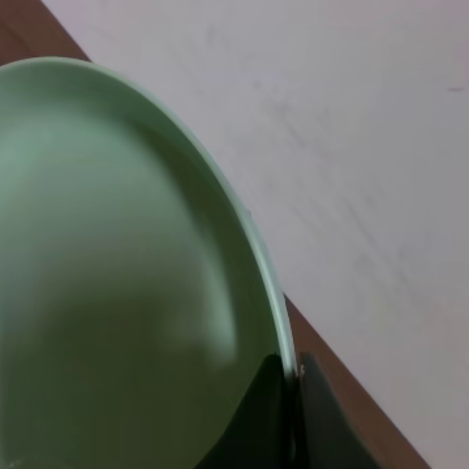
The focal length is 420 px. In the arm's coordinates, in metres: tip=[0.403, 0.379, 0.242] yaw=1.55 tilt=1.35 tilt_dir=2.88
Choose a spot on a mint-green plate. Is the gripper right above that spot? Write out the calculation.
Mint-green plate: at (80, 323)
Spot straight below the gripper: (146, 448)
Error right in the picture ≈ -0.028 m
Error up in the picture ≈ 0.033 m
Picture right, in the arm's axes = (cos(yaw), sin(yaw)) = (cos(1.55), sin(1.55)) = (0.021, 1.000)
Picture up, in the arm's axes = (-sin(yaw), cos(yaw)) = (-1.000, 0.021)
Move = error right · picture right + error up · picture up = -0.028 · (0.021, 1.000) + 0.033 · (-1.000, 0.021) = (-0.034, -0.027) m
Target = tip + move = (0.403, 0.379) + (-0.034, -0.027) = (0.369, 0.352) m
Length of the move = √((-0.034)² + (-0.027)²) = 0.043 m
Lined up (within 0.02 m)? 0.043 ≥ 0.02, so no
